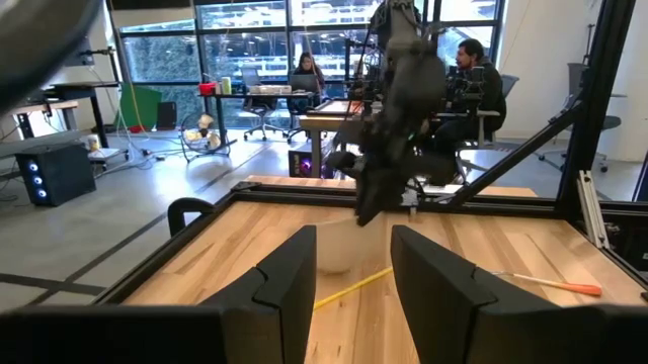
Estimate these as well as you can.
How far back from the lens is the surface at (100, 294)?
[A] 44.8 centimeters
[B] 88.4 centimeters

[A] 44.8 centimeters

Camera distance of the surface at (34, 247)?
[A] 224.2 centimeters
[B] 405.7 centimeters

[A] 224.2 centimeters

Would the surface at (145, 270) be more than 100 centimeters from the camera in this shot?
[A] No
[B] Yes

[A] No

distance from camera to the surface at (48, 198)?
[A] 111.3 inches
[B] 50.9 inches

[A] 111.3 inches

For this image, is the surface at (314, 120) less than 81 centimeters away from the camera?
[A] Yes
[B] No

[B] No

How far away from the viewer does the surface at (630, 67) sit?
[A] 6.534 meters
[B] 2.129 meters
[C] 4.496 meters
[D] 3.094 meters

[D] 3.094 meters

